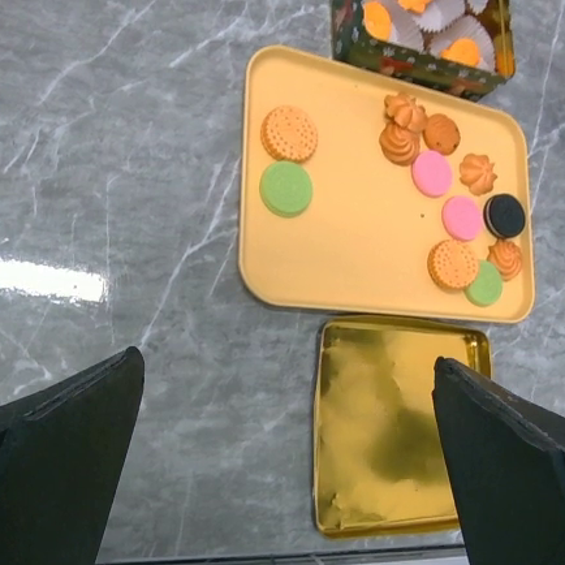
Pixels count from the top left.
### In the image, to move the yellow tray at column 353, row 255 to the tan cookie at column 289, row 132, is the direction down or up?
Up

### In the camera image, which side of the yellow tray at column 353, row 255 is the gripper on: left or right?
Left

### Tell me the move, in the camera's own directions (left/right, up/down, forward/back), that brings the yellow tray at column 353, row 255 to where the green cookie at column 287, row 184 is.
Left: 56 millimeters, up: 56 millimeters, back: 25 millimeters

